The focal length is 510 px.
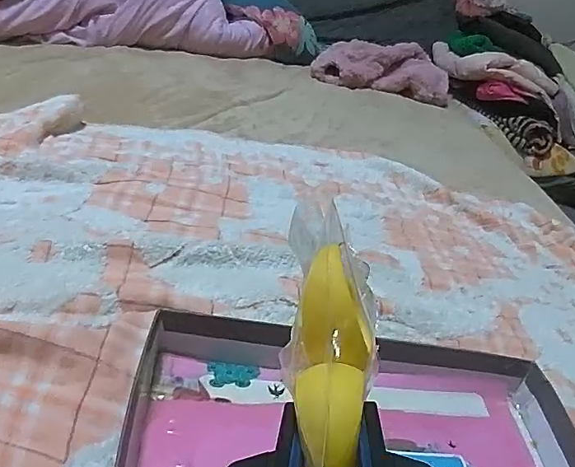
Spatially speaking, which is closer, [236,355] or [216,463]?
[216,463]

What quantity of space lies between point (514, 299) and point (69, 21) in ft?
4.295

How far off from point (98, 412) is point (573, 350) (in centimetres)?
46.9

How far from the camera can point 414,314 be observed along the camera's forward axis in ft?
1.531

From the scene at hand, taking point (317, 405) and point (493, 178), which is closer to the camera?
point (317, 405)

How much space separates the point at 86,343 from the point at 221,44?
1214 mm

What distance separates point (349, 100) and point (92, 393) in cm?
105.7

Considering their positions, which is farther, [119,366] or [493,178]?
[493,178]

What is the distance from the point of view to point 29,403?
0.908ft

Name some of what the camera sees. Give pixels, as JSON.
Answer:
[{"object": "clear plastic bag", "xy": [333, 368]}]

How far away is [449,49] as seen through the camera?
187.9 cm

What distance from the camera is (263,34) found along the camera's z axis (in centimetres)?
143.1

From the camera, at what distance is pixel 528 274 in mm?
619

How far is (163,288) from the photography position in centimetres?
41.4

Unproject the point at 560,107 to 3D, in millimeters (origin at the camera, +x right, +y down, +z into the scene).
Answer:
(944, -473, 1568)

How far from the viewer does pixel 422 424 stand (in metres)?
0.338

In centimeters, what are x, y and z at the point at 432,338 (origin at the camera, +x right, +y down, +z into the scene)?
(13.0, 9.3, 43.5)

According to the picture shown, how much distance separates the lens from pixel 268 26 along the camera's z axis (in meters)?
1.431
